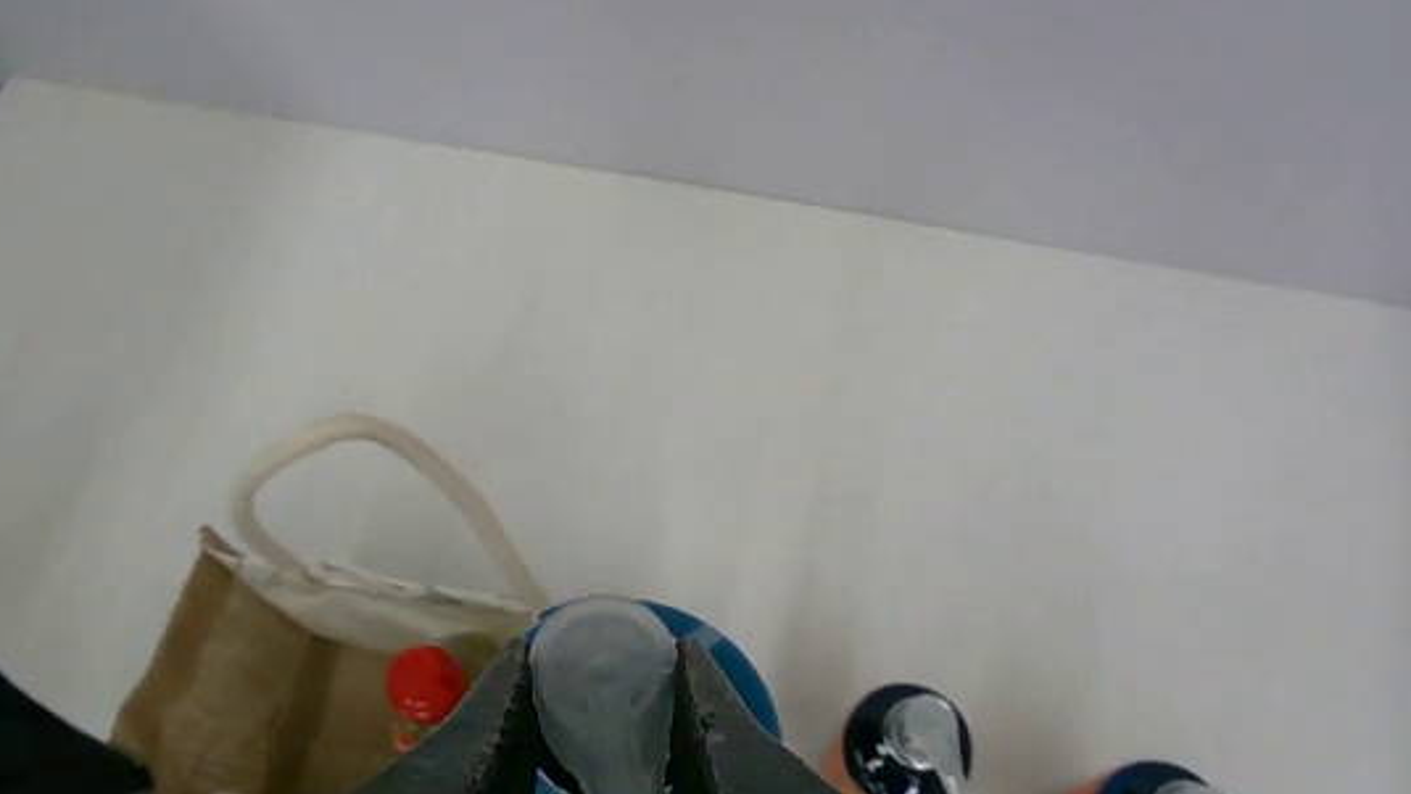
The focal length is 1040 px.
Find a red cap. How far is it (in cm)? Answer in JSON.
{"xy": [428, 684], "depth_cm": 39.0}
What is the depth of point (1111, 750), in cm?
56.1
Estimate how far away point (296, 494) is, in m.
0.651
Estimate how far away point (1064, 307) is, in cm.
67.5
